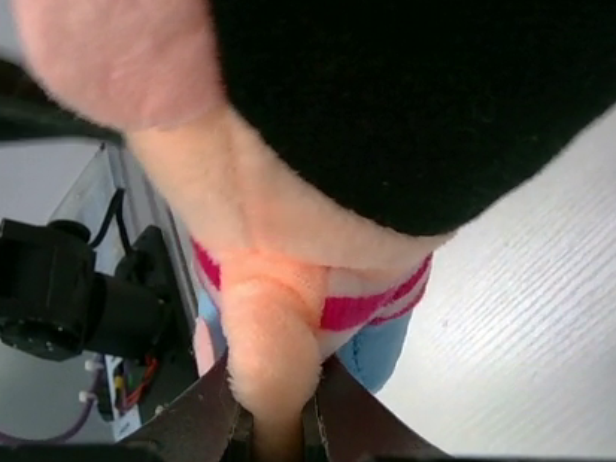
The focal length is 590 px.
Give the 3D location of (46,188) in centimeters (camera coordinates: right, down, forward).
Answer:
(-32.4, -5.2, 71.9)

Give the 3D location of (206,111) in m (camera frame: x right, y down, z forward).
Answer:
(-0.012, -0.014, 0.070)

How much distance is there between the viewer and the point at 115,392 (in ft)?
1.651

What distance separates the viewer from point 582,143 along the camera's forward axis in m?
0.280

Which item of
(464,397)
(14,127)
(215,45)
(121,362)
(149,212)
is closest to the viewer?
(215,45)

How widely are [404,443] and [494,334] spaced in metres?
0.221

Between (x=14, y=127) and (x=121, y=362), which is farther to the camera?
(x=121, y=362)

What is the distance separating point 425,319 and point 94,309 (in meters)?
0.257

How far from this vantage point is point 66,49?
65mm

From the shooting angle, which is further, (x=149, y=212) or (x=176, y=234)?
(x=149, y=212)

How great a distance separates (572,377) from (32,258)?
334 millimetres

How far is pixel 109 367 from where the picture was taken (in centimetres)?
52.2

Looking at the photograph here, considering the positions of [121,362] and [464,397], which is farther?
[121,362]

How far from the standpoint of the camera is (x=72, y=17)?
64 millimetres

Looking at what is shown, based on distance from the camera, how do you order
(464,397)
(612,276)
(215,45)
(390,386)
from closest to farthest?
(215,45), (612,276), (464,397), (390,386)

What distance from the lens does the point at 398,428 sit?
0.264ft

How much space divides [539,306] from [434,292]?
5.7cm

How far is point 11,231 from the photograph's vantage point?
389 millimetres

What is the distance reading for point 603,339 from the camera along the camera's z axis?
0.245m

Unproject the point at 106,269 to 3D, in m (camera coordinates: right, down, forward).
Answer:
(-0.208, 0.040, 0.599)

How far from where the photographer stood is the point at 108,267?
1.959 feet

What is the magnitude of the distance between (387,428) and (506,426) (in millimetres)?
207

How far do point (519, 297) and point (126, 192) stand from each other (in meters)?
0.458
